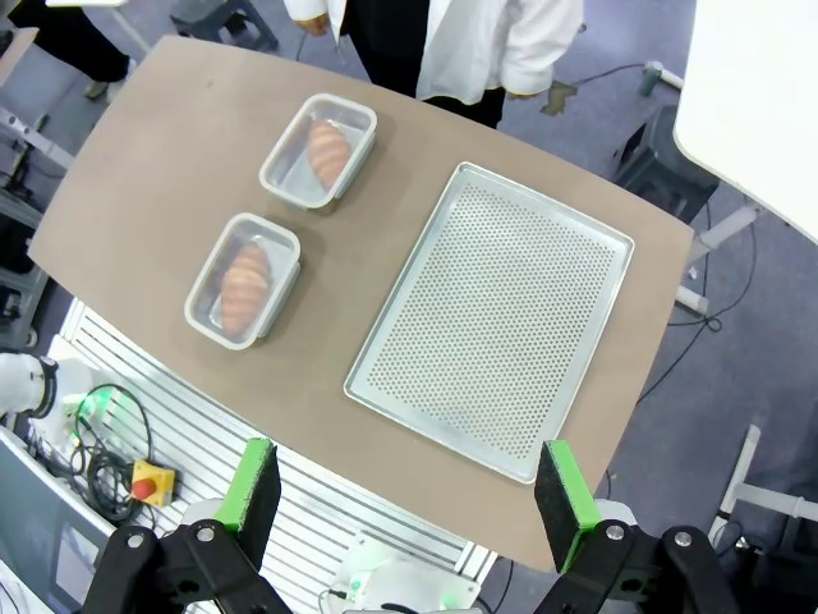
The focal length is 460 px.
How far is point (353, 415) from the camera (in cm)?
66.5
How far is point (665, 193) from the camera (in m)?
1.364
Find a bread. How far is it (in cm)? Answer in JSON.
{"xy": [246, 282], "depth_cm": 67.3}
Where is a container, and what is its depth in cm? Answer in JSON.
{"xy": [248, 229], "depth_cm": 69.2}
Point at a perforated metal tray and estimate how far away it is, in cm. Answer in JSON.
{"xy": [476, 354], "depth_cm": 66.5}
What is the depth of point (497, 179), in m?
0.703
